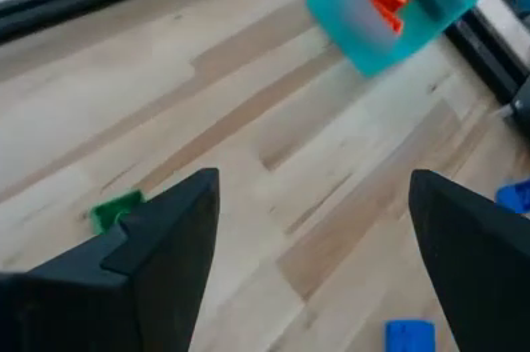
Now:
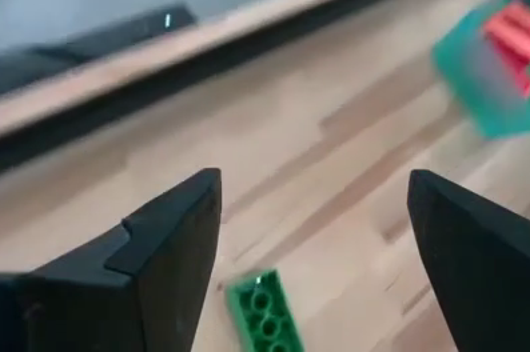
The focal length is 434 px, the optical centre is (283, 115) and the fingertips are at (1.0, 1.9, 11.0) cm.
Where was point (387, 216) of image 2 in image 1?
[267, 146]
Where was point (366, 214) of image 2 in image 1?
[245, 143]
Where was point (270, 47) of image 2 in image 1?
out of view
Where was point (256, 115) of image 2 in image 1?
[124, 53]
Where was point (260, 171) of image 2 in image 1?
[130, 105]
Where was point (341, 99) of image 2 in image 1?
[213, 39]
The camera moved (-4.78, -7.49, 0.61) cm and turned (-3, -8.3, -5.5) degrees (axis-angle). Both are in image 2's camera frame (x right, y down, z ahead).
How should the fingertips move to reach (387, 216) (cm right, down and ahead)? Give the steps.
Match in image 1: (267, 146)
Lens distortion: small
Corrected for the turn = (267, 146) rotated by (3, 8.3, 5.5) degrees = (328, 125)
Parallax in y = 125 - 216 = -91 px
Pixels from centre = 125 - 115 = 10 px
Depth = (focal length · move down - pixels from centre · move ahead) / parallax = (434 · (-7.49) - 10 · 0.61) / (-91) = (-3250.66 - 6.1) / (-91) = -3256.76 / (-91) = 35.8 cm
Right of the camera = (x - centre x) · depth / focal length = (387 - 283) · 35.8 / 434 = 8.6 cm
Down from the camera = (y - centre y) · depth / focal length = (216 - 115) · 35.8 / 434 = 8.3 cm
Offset = (right, down, depth) - fingertips = (8.6, 8.3, 35.8) - (1.0, 1.9, 11.0) = (7.6, 6.4, 24.8) cm
Between the fingers? no
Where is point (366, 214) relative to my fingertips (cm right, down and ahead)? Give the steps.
Match in image 1: (245, 143)
Lens distortion: small
Corrected for the turn = (245, 143) rotated by (3, 8.3, 5.5) degrees = (307, 119)
Parallax in y = 119 - 214 = -95 px
Pixels from centre = 119 - 115 = 4 px
Depth = (focal length · move down - pixels from centre · move ahead) / parallax = (434 · (-7.49) - 4 · 0.61) / (-95) = (-3250.66 - 2.44) / (-95) = -3253.1 / (-95) = 34.2 cm
Right of the camera = (x - centre x) · depth / focal length = (366 - 283) · 34.2 / 434 = 6.5 cm
Down from the camera = (y - centre y) · depth / focal length = (214 - 115) · 34.2 / 434 = 7.8 cm
Offset = (right, down, depth) - fingertips = (6.5, 7.8, 34.2) - (1.0, 1.9, 11.0) = (5.5, 5.9, 23.2) cm
Between the fingers? no
